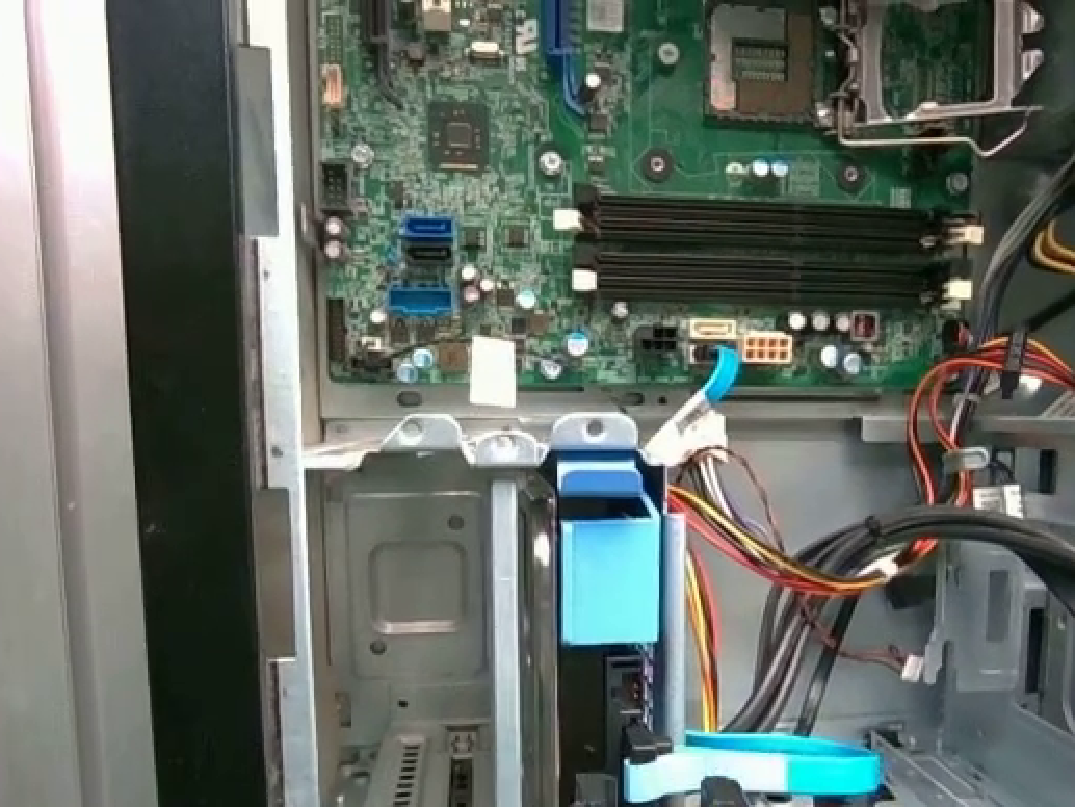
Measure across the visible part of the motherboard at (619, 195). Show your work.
True span: about 24.4 cm
Edge pixels: (319, 195), (967, 195)
Apparent span = 967 - 319 = 648 px
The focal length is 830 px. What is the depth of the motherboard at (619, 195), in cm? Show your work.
Depth = focal length * true span / apparent span = 830 * 24.4 / 648 = 31.3 cm
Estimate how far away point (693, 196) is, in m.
0.31
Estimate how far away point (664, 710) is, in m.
0.18
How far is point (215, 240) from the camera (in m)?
0.14
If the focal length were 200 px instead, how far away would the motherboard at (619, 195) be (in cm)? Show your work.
Depth = focal length * true span / apparent span = 200 * 24.4 / 648 = 7.5 cm
